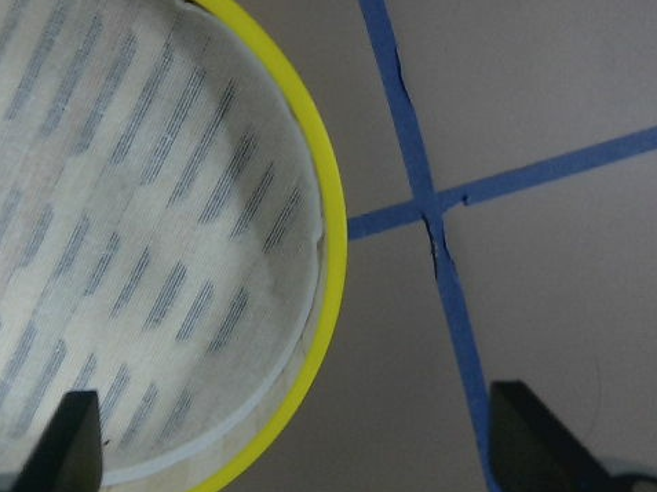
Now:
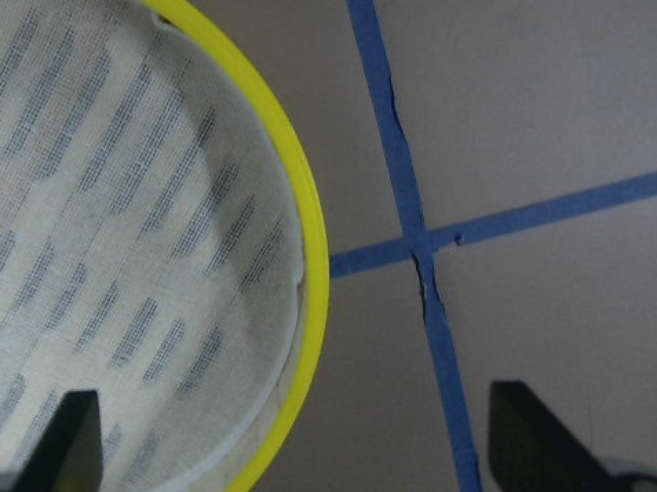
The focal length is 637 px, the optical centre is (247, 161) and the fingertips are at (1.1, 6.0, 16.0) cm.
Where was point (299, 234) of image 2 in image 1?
[317, 195]
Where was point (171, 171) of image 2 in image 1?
[195, 142]
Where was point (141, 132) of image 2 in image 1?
[166, 107]
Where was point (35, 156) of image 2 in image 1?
[69, 133]
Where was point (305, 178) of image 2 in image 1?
[322, 143]
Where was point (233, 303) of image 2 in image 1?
[257, 265]
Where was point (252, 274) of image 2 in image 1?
[274, 237]
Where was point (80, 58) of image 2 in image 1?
[108, 40]
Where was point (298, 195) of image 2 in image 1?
[316, 159]
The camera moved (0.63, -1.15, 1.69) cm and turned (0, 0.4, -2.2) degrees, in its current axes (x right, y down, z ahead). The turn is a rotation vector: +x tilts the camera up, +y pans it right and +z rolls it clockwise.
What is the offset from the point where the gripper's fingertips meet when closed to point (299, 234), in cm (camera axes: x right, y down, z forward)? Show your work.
In image 1: (317, 195)
Lens distortion: small
Without the rotation = (317, 195) rotated by (0, -0.4, 2.2) degrees = (311, 198)
Disparity in y = 198 − 234 = -36 px
Pixels from centre = 198 − 161 = 37 px
Depth = (focal length × move down − pixels from centre × move ahead) ÷ disparity = (637 × (-1.15) − 37 × 1.69) ÷ (-36) = (-732.55 − 62.53) ÷ (-36) = -795.08 ÷ (-36) = 22.1 cm
Right of the camera = (x − centre x) × depth ÷ focal length = (299 − 247) × 22.1 ÷ 637 = 1.8 cm
Down from the camera = (y − centre y) × depth ÷ focal length = (234 − 161) × 22.1 ÷ 637 = 2.5 cm
Offset = (right, down, depth) − fingertips = (1.8, 2.5, 22.1) − (1.1, 6.0, 16.0) = (0.7, -3.5, 6.1) cm
Is that point where the fingertips would close? no
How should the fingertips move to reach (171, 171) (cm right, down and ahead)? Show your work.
In image 1: (195, 142)
Lens distortion: small
Without the rotation = (195, 142) rotated by (0, -0.4, 2.2) degrees = (191, 140)
Disparity in y = 140 − 171 = -31 px
Pixels from centre = 140 − 161 = -21 px
Depth = (focal length × move down − pixels from centre × move ahead) ÷ disparity = (637 × (-1.15) − (-21) × 1.69) ÷ (-31) = (-732.55 − (-35.49)) ÷ (-31) = -697.06 ÷ (-31) = 22.5 cm
Right of the camera = (x − centre x) × depth ÷ focal length = (171 − 247) × 22.5 ÷ 637 = -2.7 cm
Down from the camera = (y − centre y) × depth ÷ focal length = (171 − 161) × 22.5 ÷ 637 = 0.4 cm
Offset = (right, down, depth) − fingertips = (-2.7, 0.4, 22.5) − (1.1, 6.0, 16.0) = (-3.8, -5.6, 6.5) cm
Is that point where the fingertips would close? no
